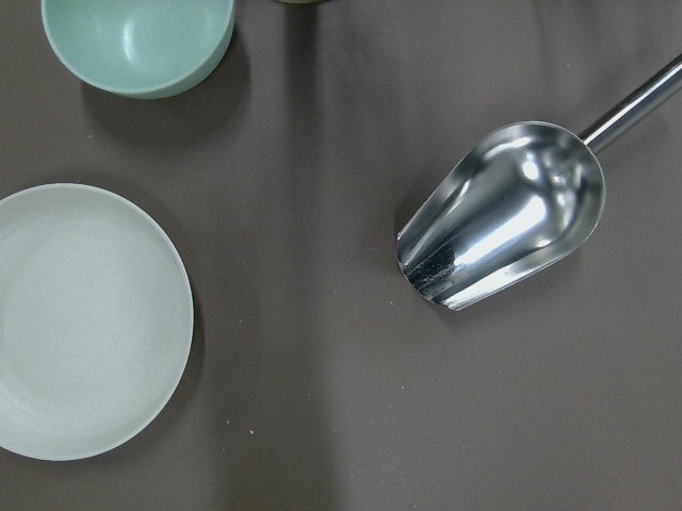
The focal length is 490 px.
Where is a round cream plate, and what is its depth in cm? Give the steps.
Location: (96, 297)
Edge pixels: (96, 188), (96, 454)
Span in the image = 454 - 188 = 266 px
True span ≈ 19.5 cm
Depth = focal length · true span / span in the image = 490 · 19.5 / 266 = 35.9 cm
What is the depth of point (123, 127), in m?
0.389
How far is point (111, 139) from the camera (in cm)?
38.9
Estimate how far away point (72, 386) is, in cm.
37.6
